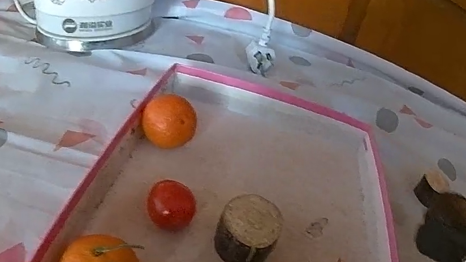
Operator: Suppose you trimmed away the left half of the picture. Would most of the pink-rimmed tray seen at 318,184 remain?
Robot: yes
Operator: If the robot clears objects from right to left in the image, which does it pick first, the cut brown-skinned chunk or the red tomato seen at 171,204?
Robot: the cut brown-skinned chunk
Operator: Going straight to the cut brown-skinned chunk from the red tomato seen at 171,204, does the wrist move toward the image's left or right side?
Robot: right
